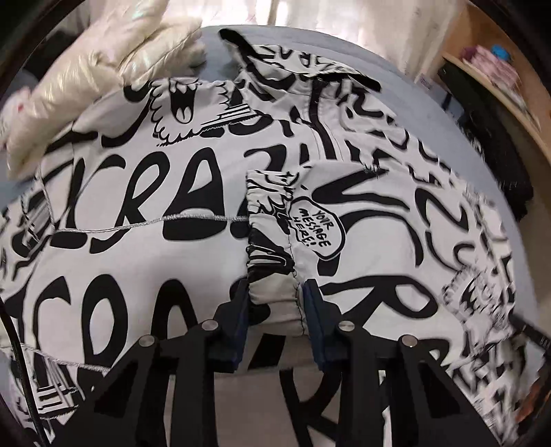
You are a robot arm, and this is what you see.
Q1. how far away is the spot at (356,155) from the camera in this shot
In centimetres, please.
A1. approximately 20.4 centimetres

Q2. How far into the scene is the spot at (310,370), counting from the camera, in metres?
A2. approximately 0.101 metres

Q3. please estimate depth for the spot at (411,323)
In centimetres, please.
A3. approximately 12.8 centimetres

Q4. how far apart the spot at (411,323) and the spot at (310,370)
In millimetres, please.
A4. approximately 90 millimetres

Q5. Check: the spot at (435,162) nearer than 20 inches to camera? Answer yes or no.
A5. yes

